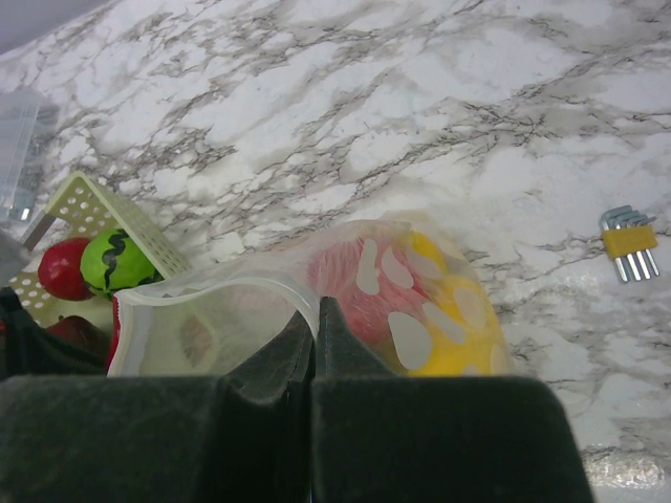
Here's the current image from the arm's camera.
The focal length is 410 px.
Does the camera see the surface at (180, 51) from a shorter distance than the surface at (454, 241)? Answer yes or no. no
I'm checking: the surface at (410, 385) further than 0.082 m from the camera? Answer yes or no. no
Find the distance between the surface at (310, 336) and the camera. 0.106 m
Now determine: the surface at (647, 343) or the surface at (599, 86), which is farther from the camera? the surface at (599, 86)
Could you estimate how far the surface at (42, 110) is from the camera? 0.647 m
